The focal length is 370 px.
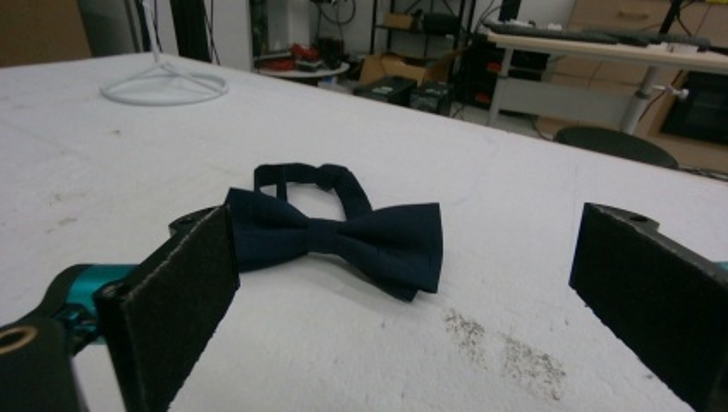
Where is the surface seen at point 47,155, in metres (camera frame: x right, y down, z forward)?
(-0.239, -0.038, 0.279)

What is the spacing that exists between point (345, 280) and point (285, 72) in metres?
2.923

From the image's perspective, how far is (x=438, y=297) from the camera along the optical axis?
7.18 inches

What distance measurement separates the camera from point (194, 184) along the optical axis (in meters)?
0.257

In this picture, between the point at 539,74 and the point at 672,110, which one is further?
the point at 539,74

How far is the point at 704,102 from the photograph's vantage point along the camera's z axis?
1.776 meters

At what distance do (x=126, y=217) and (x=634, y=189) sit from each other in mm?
373

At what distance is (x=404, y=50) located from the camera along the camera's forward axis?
3.226 meters

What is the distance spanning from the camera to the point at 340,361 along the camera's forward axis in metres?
0.148

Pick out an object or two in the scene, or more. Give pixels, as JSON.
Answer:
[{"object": "bow tie", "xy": [344, 236]}]

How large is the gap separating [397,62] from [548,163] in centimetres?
244.7

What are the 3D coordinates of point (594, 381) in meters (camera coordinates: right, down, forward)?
(0.093, 0.071, 0.148)

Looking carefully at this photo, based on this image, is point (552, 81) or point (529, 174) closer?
point (529, 174)

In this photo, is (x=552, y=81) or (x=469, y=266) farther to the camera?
(x=552, y=81)

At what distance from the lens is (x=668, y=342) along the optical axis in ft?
0.230

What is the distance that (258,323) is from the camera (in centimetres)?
16.1

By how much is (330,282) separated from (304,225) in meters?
0.031

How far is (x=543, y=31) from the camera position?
1345mm
